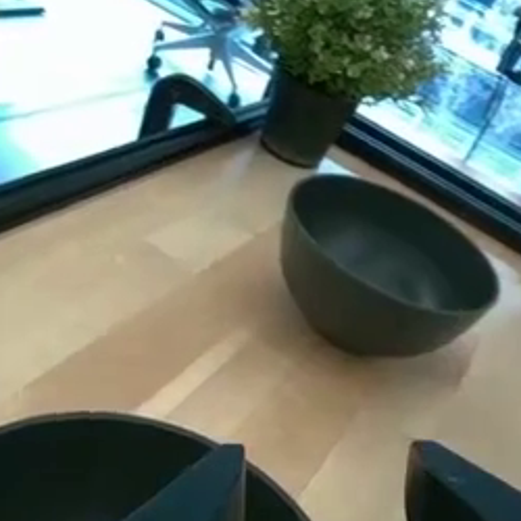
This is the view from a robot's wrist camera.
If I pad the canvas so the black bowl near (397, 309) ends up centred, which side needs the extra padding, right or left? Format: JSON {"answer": "right"}
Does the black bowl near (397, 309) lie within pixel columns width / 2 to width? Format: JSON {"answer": "yes"}
